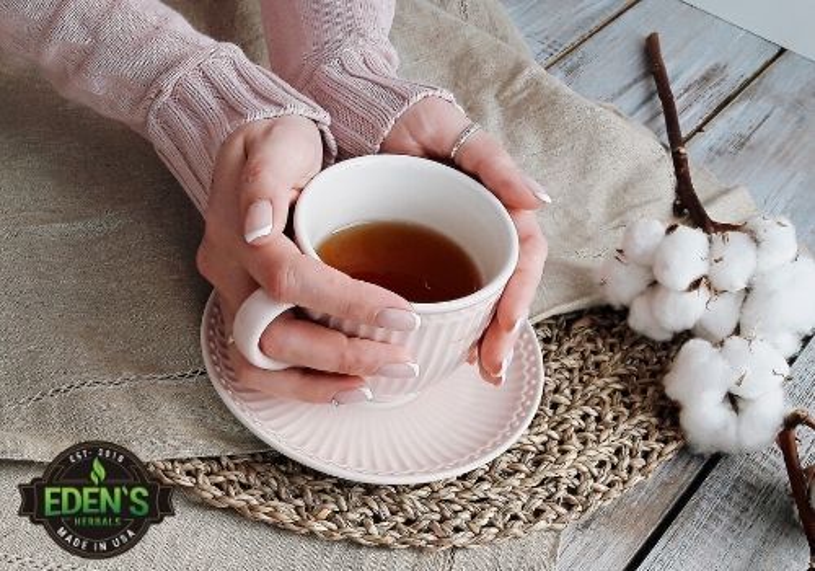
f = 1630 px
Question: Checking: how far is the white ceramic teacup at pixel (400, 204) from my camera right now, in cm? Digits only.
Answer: 73.8

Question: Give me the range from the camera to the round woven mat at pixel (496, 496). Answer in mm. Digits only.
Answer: 729

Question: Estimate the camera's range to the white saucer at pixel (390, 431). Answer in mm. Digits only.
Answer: 725

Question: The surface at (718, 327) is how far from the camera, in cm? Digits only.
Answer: 78.0

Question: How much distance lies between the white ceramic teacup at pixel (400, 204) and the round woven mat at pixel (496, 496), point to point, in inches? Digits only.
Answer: 5.4

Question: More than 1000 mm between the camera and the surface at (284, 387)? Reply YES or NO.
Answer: NO

